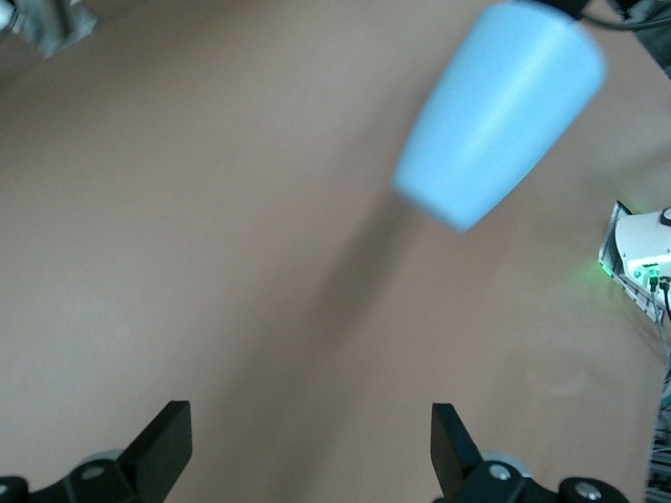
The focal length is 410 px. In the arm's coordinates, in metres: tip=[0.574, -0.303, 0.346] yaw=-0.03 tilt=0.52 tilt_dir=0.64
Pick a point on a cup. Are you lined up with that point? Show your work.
Cup: at (499, 109)
Spot straight below the gripper: (208, 372)
Gap right in the picture: about 0.102 m
Gap up in the picture: about 0.149 m
Picture right, in the arm's axes = (cos(yaw), sin(yaw)) = (cos(-0.03), sin(-0.03)) = (1.000, -0.030)
Picture up, in the arm's axes = (-sin(yaw), cos(yaw)) = (0.030, 1.000)
Move = gap right * picture right + gap up * picture up = 0.102 * (1.000, -0.030) + 0.149 * (0.030, 1.000) = (0.106, 0.146) m
Target = tip + move = (0.574, -0.303) + (0.106, 0.146) = (0.680, -0.157) m
Distance to move = sqrt(0.106^2 + 0.146^2) = 0.180 m
Lined up (within 0.02 m)? 0.180 >= 0.02, so no
